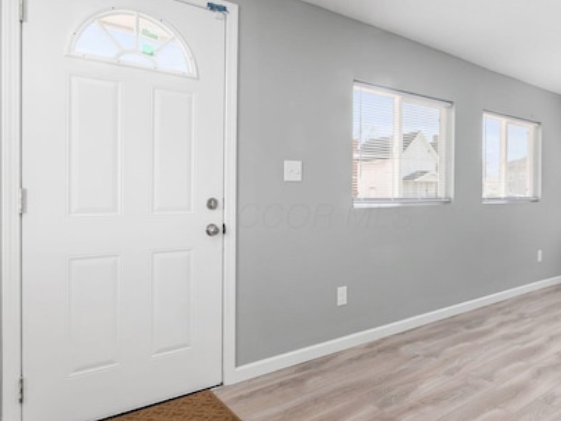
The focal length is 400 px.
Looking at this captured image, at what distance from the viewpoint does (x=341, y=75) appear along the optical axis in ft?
9.68

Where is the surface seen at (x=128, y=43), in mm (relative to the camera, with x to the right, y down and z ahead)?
(-779, -872, 2208)

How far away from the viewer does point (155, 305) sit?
2.30 m

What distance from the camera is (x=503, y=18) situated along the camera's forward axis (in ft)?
9.40

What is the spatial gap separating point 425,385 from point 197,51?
2405mm

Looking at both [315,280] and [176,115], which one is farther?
[315,280]

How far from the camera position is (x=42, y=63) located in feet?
6.58

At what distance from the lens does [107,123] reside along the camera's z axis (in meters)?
2.15

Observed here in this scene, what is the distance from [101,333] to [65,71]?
1300 mm

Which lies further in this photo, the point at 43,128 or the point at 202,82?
the point at 202,82

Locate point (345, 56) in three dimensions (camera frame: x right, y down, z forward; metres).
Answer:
(0.50, -1.16, 2.97)

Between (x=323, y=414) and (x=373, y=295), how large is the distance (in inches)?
48.7

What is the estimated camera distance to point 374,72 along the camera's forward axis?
10.3ft

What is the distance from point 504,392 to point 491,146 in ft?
9.16

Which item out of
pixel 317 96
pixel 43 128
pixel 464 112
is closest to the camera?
pixel 43 128

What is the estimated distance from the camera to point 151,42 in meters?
2.27

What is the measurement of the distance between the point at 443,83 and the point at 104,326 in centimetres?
333

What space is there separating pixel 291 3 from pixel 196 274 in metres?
1.88

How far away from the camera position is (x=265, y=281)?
8.64ft

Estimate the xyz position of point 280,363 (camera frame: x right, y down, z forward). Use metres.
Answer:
(0.01, 1.02, 2.68)

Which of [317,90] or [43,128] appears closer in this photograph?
[43,128]

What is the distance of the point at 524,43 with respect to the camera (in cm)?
330

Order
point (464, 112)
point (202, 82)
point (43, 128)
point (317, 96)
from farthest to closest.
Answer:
point (464, 112), point (317, 96), point (202, 82), point (43, 128)
